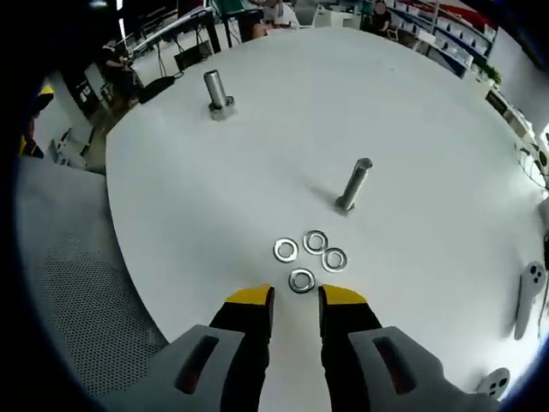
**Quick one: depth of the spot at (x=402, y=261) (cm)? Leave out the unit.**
12

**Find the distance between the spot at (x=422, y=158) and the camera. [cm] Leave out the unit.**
17

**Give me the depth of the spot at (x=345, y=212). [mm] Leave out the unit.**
145

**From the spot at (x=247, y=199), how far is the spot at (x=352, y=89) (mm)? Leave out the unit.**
233

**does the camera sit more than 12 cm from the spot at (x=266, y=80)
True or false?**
true

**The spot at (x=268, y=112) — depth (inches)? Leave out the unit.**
8

